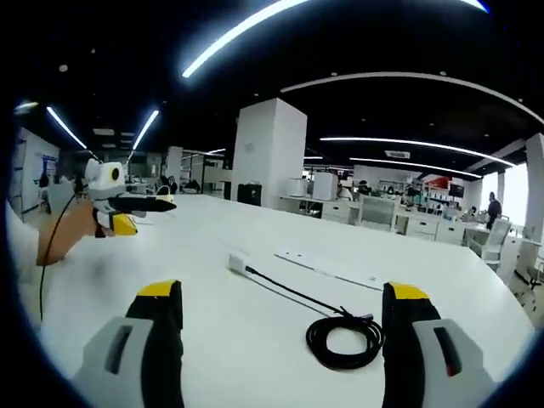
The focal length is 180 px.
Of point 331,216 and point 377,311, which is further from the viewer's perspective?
point 331,216

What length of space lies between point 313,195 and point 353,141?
10.671 ft

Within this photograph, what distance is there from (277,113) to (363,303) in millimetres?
3298

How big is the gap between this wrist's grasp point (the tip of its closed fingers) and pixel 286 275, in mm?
253

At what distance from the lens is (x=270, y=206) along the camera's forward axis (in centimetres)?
313.5

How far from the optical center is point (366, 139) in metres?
4.381

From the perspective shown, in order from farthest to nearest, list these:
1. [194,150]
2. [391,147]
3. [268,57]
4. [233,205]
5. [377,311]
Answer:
[194,150] > [391,147] > [268,57] > [233,205] > [377,311]

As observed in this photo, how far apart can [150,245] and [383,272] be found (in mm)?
631

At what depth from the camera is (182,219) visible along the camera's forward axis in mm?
730

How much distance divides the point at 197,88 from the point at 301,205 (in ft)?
10.322

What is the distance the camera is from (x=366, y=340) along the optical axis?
0.172 meters

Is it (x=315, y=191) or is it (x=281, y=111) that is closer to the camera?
(x=315, y=191)

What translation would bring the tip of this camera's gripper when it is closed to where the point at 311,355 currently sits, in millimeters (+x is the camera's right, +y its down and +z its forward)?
(24, 120, 29)

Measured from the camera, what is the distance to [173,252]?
391 mm

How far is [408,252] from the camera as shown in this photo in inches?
20.60

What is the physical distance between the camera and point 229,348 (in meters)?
0.156

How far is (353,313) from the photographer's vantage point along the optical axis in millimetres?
238

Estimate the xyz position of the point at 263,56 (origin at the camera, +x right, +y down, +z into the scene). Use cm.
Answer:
(-27.2, -217.9, 190.7)

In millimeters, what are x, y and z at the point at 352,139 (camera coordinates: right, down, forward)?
(1996, -1913, 4578)

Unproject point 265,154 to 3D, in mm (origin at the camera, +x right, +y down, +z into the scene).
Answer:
(-287, -936, 3076)

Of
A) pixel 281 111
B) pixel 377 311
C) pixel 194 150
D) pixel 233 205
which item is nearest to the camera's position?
pixel 377 311

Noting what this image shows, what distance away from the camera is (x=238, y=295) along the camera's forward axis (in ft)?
0.902

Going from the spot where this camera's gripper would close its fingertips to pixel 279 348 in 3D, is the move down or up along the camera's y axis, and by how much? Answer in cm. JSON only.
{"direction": "down", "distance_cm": 11.5}

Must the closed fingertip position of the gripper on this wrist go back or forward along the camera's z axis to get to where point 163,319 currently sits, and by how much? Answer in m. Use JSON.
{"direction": "back", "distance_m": 0.071}

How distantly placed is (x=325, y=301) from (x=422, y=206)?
229.31 inches

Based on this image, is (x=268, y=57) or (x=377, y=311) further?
(x=268, y=57)

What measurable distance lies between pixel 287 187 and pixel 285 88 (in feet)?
6.182
